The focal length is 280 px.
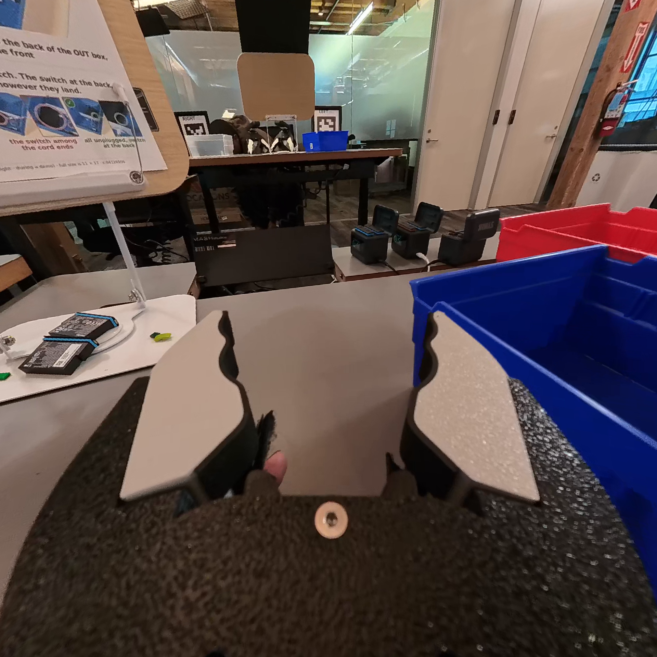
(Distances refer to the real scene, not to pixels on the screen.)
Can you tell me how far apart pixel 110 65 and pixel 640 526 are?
50.7 cm

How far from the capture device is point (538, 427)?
0.232ft

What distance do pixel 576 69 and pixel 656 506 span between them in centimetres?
567.3

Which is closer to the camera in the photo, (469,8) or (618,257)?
(618,257)

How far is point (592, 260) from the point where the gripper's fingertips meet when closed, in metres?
0.273

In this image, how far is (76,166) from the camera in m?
0.261

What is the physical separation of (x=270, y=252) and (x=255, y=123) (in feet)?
5.086

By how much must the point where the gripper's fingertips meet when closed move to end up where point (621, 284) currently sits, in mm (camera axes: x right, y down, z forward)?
(259, -29, 101)

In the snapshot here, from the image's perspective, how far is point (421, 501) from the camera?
0.172ft

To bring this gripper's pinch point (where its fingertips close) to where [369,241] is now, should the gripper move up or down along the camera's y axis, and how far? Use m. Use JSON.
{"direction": "up", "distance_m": 0.145}

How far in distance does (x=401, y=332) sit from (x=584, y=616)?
292 mm

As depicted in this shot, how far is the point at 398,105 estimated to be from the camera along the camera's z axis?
334.7 centimetres

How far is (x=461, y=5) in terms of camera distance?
2956 millimetres

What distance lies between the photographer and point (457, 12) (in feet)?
9.771

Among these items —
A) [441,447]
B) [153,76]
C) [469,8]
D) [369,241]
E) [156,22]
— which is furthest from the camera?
[469,8]

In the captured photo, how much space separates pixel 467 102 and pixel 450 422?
4.761m

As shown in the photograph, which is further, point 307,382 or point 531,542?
point 307,382

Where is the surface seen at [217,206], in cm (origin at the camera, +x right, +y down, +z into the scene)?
(-138.5, -152.1, 342.6)

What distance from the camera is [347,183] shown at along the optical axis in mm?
4856

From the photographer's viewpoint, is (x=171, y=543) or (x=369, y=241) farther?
(x=369, y=241)

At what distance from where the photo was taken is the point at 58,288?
1.510 feet

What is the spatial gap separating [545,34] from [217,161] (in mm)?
4481

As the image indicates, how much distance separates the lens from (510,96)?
347.7 centimetres

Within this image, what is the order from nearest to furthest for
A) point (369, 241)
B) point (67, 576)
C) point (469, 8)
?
point (67, 576) < point (369, 241) < point (469, 8)

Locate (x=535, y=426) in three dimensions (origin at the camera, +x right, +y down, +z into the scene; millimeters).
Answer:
(53, 25, 71)

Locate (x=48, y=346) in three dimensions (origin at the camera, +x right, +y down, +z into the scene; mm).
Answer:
(-293, 19, 288)

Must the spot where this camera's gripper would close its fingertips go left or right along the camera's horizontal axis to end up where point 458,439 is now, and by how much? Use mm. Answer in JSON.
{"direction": "right", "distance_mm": 31}
